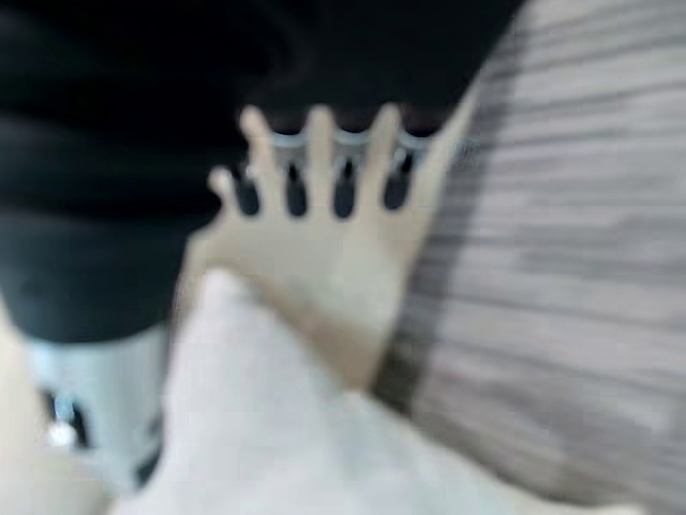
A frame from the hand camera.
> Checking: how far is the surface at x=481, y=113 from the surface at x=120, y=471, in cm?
Somewhere around 74.9 cm.
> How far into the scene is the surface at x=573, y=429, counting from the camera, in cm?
The surface at x=573, y=429 sits about 35.2 cm away.
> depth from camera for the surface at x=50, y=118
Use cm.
Maybe 7.0 cm.
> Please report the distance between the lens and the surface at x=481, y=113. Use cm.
Roughly 65.3 cm from the viewpoint.
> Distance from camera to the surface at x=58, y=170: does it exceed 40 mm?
yes
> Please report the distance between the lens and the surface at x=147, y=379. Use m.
About 0.144 m.
